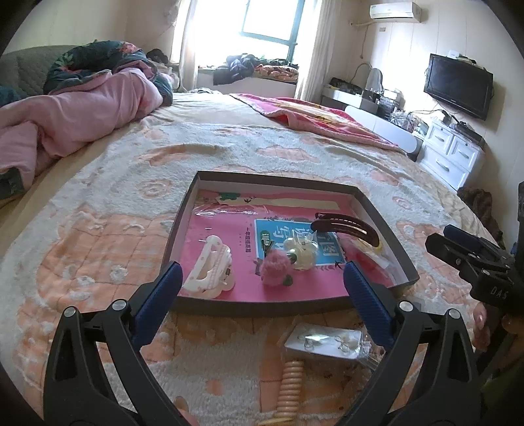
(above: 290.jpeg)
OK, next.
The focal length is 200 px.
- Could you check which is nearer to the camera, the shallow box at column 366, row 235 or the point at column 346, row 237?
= shallow box at column 366, row 235
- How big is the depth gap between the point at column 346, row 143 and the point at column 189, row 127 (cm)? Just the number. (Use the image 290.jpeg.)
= 16.2
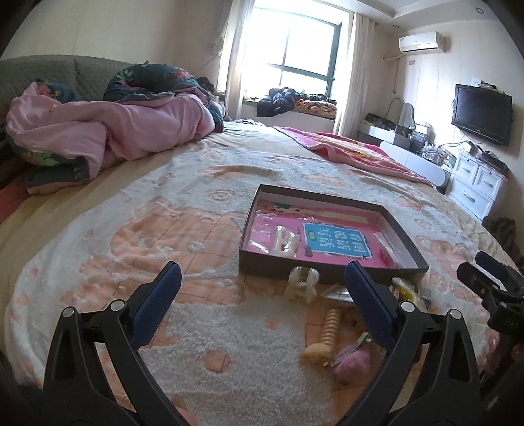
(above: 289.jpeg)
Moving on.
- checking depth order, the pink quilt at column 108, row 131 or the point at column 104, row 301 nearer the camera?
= point at column 104, row 301
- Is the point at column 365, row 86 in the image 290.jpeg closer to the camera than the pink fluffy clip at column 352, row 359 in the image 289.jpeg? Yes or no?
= no
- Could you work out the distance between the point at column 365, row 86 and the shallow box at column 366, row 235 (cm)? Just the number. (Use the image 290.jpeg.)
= 315.8
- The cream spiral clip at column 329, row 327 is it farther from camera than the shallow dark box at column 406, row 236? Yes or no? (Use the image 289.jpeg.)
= no
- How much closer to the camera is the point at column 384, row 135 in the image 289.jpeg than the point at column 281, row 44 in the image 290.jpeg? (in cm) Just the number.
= 38.7
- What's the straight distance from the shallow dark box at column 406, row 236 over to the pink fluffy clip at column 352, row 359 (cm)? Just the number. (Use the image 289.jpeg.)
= 28.6
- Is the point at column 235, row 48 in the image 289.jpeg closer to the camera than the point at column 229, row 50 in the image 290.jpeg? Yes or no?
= yes
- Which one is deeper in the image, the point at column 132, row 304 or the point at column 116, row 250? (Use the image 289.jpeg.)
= point at column 116, row 250
